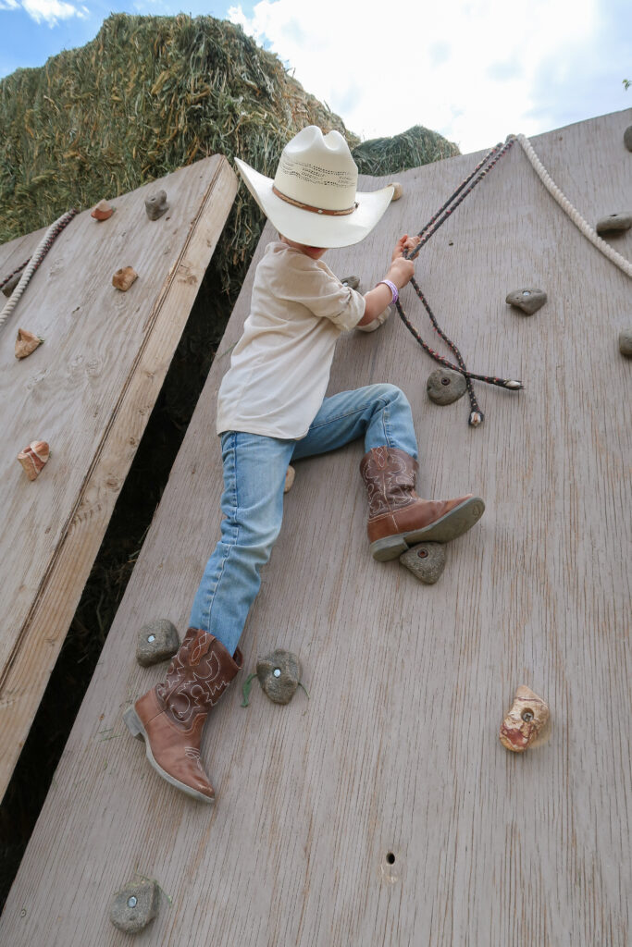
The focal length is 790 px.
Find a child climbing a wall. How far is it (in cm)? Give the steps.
Pixel: (291, 429)
Opposite edges: (201, 798), (343, 141)
Span in the image = √((343 − 201)² + (798 − 141)²) = 672 px
Real span ≈ 106.4 cm
Distance = focal length × real span ÷ span in the image = 790 × 106.4 ÷ 672 = 125.1 cm
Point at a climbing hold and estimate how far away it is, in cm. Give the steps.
Pixel: (524, 720)
Opposite edges: (512, 752), (534, 694)
Span in the image = √((534 − 512)² + (752 − 694)²) = 62 px
Real span ≈ 7.9 cm
Distance = focal length × real span ÷ span in the image = 790 × 7.9 ÷ 62 = 100.7 cm
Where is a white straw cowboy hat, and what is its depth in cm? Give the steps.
Pixel: (316, 191)
Opposite edges: (235, 159), (376, 222)
Span in the image = √((376 − 235)² + (222 − 159)²) = 154 px
Real span ≈ 24.5 cm
Distance = focal length × real span ÷ span in the image = 790 × 24.5 ÷ 154 = 125.7 cm
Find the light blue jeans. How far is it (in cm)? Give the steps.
Pixel: (266, 497)
Opposite edges: (189, 623), (372, 385)
Span in the image = √((372 − 189)² + (623 − 385)²) = 300 px
Real span ≈ 46.1 cm
Distance = focal length × real span ÷ span in the image = 790 × 46.1 ÷ 300 = 121.4 cm
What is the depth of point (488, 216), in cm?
150.9
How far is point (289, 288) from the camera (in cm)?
130.1
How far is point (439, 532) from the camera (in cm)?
113.6
